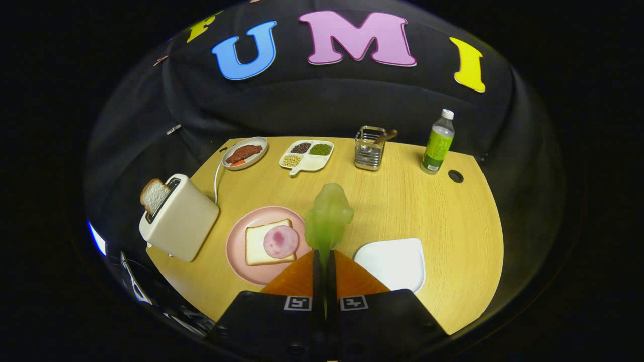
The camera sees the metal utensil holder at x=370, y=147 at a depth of 39.9 cm.
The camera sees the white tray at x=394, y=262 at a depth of 26.2 cm.
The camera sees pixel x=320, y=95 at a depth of 51.1 cm.
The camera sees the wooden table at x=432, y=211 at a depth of 32.8 cm.
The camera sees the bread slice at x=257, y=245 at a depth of 30.1 cm.
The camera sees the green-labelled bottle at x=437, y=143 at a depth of 32.9 cm.
